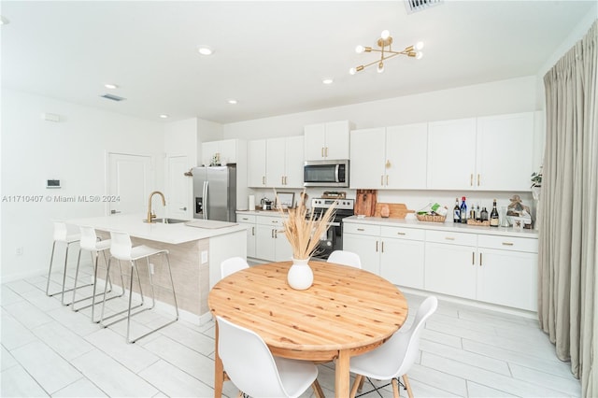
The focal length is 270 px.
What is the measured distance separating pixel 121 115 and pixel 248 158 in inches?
94.6

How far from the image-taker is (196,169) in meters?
5.10

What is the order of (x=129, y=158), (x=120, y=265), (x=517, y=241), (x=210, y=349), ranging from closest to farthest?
(x=210, y=349) → (x=517, y=241) → (x=120, y=265) → (x=129, y=158)

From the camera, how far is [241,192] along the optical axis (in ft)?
16.5

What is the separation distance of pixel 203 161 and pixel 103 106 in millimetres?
1788

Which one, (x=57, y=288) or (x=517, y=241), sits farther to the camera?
(x=57, y=288)

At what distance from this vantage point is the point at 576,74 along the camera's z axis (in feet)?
6.46

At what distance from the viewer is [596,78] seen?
169cm

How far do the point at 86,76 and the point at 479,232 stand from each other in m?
4.86

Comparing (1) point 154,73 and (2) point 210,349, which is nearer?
(2) point 210,349

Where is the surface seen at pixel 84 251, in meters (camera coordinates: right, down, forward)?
(-3.71, 0.91, 4.68)

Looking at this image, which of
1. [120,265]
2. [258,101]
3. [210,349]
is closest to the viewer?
[210,349]

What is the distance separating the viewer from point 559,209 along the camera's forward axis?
7.19ft

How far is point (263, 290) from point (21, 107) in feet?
15.3

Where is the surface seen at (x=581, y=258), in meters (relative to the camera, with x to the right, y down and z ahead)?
(1.99, 0.42, 1.91)

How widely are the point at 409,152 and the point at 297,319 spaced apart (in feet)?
9.76

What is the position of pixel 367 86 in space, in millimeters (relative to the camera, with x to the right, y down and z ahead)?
(890, -1460, 3504)

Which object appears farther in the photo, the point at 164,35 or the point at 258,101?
the point at 258,101

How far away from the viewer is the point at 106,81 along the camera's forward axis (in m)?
3.38

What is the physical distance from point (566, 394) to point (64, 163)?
6.29 meters

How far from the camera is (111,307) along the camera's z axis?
3.06m

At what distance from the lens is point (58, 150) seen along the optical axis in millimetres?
4199

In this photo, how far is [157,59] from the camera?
9.04 feet
